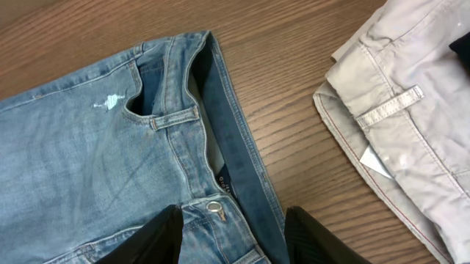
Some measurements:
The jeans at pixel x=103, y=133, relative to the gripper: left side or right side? Left, judging by the image.
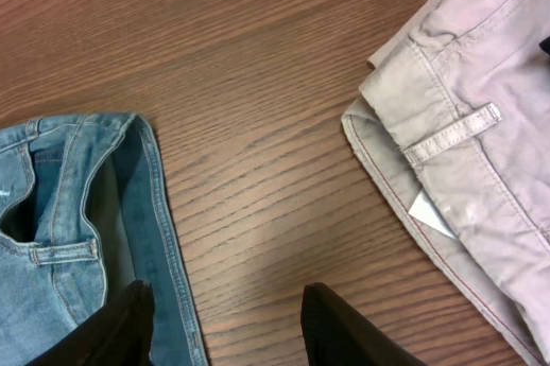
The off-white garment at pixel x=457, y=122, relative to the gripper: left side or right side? Right, judging by the image.
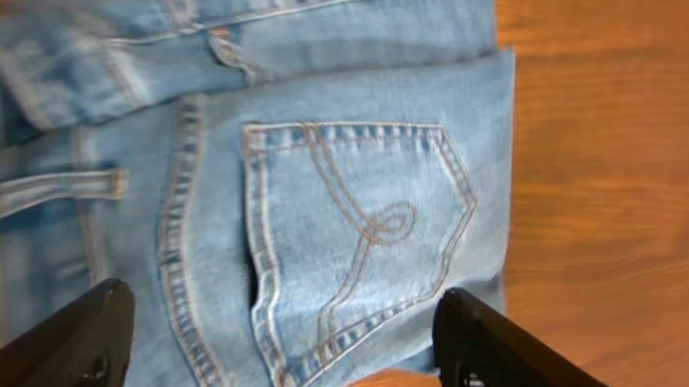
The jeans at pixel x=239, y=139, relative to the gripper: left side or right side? Left, judging by the image.
